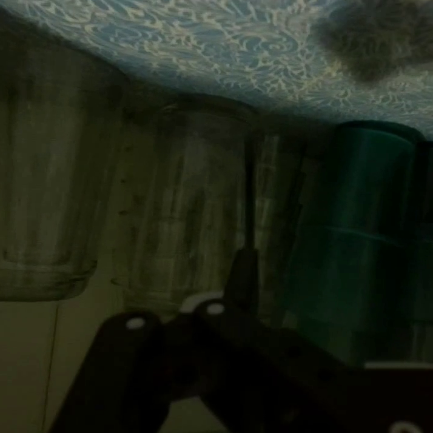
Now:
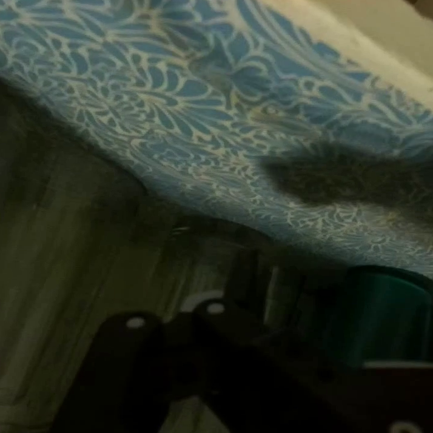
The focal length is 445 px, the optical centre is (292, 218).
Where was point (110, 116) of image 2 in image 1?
[56, 6]
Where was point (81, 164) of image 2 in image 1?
[56, 58]
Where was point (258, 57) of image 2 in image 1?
out of view
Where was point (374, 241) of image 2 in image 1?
[339, 95]
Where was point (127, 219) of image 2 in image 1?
[116, 104]
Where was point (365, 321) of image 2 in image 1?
[350, 174]
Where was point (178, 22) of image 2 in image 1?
out of view
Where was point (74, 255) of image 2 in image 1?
[75, 141]
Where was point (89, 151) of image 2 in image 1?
[58, 44]
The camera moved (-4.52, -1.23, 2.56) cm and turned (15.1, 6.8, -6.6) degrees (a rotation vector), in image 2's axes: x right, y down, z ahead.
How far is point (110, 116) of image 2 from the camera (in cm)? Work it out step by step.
Match in image 1: (56, 6)
Lens distortion: small
Corrected for the turn = (56, 6) rotated by (-15.1, -6.8, 6.6) degrees = (30, 100)
Parallax in x = 30 - 110 = -80 px
Pixels from centre = 30 - 292 = -262 px
Depth = (focal length × move right - pixels from centre × move ahead) / parallax = (445 × (-4.52) - (-262) × 2.56) / (-80) = (-2011.4 - (-670.72)) / (-80) = -1340.68 / (-80) = 16.8 cm
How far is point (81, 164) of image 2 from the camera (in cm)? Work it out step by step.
Match in image 1: (56, 58)
Lens distortion: small
Corrected for the turn = (56, 58) rotated by (-15.1, -6.8, 6.6) degrees = (16, 147)
Parallax in x = 16 - 81 = -65 px
Pixels from centre = 16 - 292 = -276 px
Depth = (focal length × move right - pixels from centre × move ahead) / parallax = (445 × (-4.52) - (-276) × 2.56) / (-65) = (-2011.4 - (-706.56)) / (-65) = -1304.84 / (-65) = 20.1 cm
